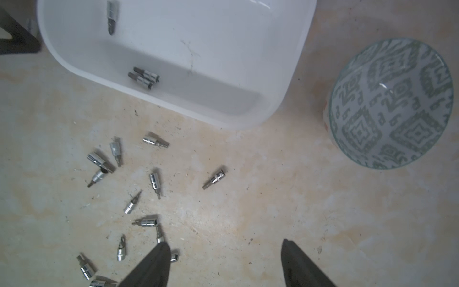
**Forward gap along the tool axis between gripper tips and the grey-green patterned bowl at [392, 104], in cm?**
Roughly 13.6 centimeters.

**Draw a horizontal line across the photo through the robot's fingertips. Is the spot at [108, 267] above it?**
No.

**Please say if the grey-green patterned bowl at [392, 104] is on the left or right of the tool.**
Right.

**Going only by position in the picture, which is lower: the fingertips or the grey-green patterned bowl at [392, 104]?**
The fingertips.

